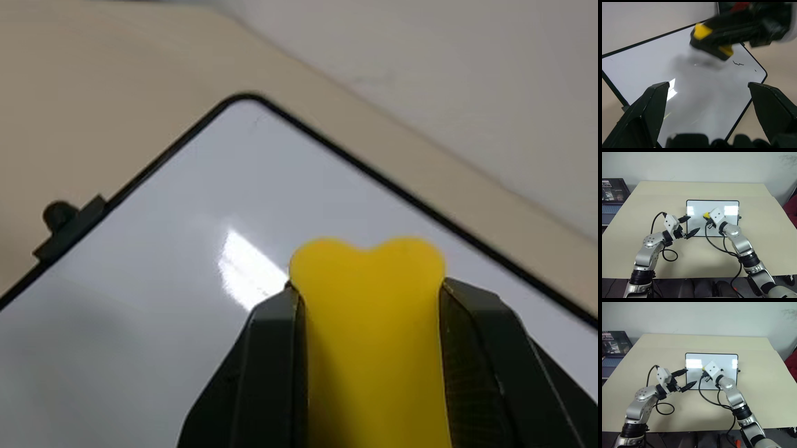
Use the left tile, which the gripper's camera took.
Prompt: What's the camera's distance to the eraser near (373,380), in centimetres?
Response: 9.2cm.

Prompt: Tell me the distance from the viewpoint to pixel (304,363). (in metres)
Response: 0.084m.

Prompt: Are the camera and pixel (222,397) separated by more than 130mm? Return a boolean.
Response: False

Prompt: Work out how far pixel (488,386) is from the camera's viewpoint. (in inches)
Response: 2.7in.

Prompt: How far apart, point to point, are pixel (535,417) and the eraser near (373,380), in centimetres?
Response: 3.4cm.

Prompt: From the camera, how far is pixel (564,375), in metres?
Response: 0.068m.

